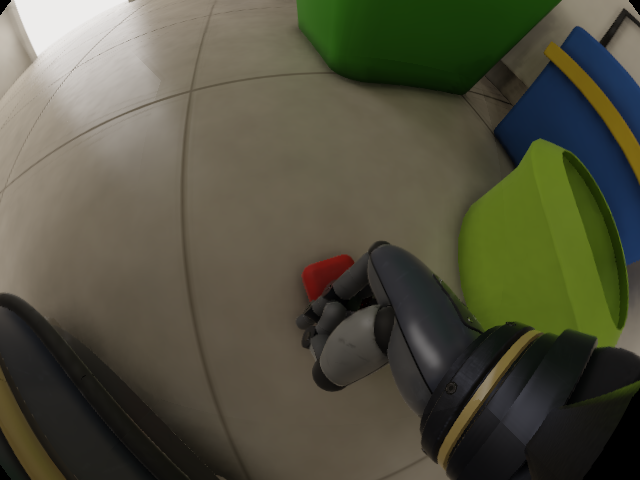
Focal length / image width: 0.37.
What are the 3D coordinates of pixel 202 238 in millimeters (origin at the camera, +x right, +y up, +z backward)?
(-123, 2, -225)

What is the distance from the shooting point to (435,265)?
0.250 metres

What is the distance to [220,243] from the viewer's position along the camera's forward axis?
8.90 inches

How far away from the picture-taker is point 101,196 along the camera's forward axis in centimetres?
22.2

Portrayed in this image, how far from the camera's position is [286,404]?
0.586ft

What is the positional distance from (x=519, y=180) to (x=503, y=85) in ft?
2.072

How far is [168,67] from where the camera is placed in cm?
34.2

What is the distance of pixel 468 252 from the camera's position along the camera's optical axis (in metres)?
0.239

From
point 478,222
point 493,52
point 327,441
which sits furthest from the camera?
point 493,52

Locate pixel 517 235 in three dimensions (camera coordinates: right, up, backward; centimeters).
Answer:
(18.4, 0.4, -16.6)

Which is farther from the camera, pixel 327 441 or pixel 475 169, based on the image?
pixel 475 169

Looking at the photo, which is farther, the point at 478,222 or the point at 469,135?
the point at 469,135

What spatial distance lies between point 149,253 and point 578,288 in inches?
15.74

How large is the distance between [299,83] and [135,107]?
12.11 inches

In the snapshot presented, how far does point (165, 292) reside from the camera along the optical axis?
0.199 meters

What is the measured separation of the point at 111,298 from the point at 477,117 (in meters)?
0.723

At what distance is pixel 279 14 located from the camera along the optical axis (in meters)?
0.513

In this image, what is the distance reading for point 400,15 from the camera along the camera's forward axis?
0.726ft

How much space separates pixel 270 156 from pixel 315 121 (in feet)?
0.303

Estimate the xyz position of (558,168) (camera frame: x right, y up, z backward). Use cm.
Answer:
(22.3, 6.7, -13.2)

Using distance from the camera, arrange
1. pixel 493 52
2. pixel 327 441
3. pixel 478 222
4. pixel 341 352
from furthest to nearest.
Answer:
pixel 493 52 > pixel 478 222 > pixel 327 441 > pixel 341 352

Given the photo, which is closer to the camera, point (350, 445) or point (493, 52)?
point (350, 445)

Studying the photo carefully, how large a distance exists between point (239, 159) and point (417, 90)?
0.392 meters
